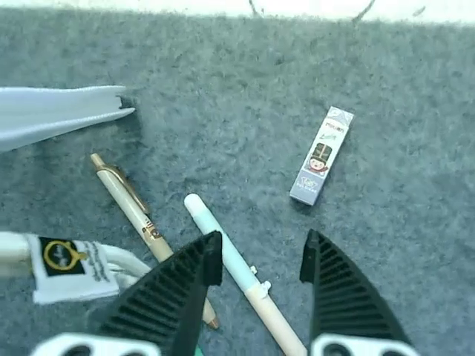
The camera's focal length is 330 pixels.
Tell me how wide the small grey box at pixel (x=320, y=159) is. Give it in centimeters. 1.6 cm or so.
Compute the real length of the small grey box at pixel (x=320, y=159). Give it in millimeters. Somewhere around 61 mm.
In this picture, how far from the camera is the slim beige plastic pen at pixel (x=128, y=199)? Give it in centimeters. It's about 22.7 cm away.
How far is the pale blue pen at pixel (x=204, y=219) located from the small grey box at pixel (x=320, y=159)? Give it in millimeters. It comes to 82 mm.
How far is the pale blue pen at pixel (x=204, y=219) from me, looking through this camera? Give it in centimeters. Roughly 21.5 cm from the viewpoint.
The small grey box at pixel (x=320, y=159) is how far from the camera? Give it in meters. It's about 0.201 m away.
